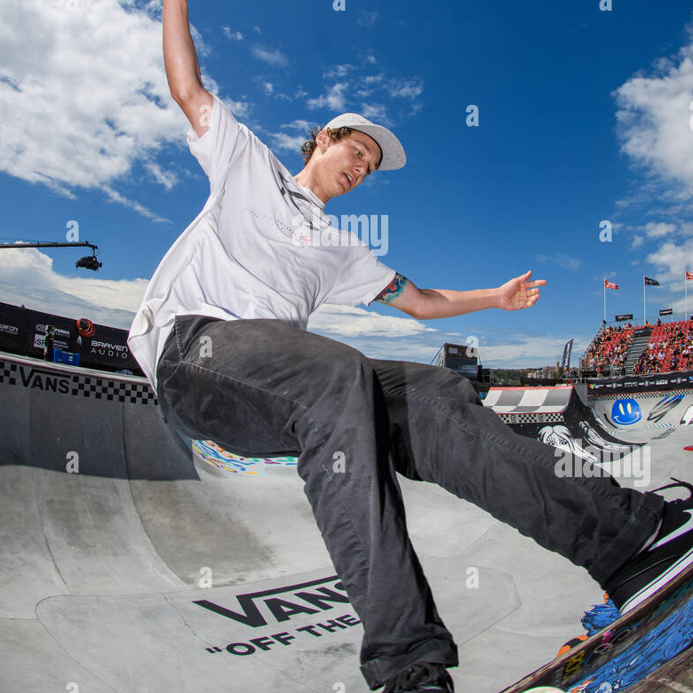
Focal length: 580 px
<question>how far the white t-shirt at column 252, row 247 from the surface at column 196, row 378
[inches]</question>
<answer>around 12.9 in</answer>
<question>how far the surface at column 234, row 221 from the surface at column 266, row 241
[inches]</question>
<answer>around 3.2 in</answer>
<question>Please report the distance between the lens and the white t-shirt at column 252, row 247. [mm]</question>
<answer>around 1235 mm</answer>
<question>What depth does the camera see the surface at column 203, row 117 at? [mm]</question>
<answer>around 1216 mm</answer>
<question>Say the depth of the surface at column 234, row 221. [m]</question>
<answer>around 1.241 m</answer>
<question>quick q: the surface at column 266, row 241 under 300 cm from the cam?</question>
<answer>yes</answer>
